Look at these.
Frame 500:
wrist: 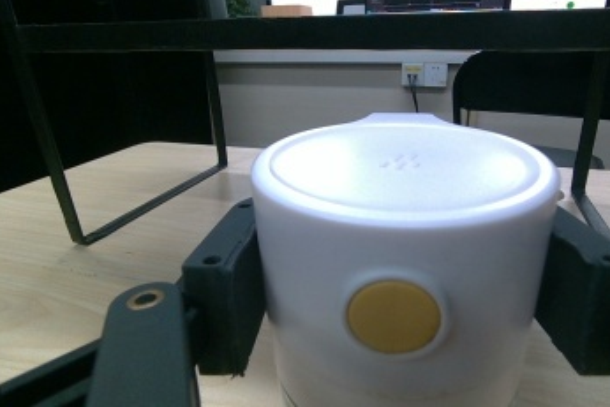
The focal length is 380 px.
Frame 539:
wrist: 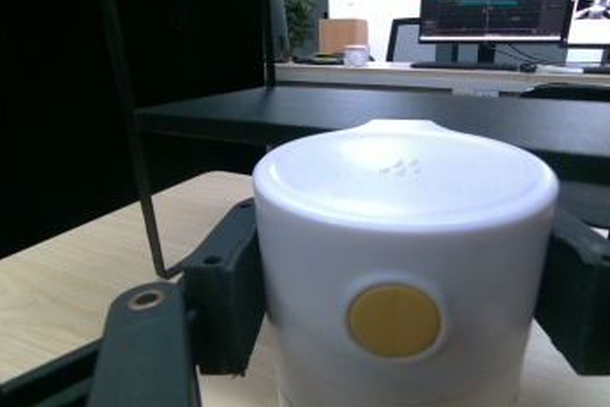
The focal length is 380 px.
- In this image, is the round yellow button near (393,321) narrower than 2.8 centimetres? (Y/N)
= Y.
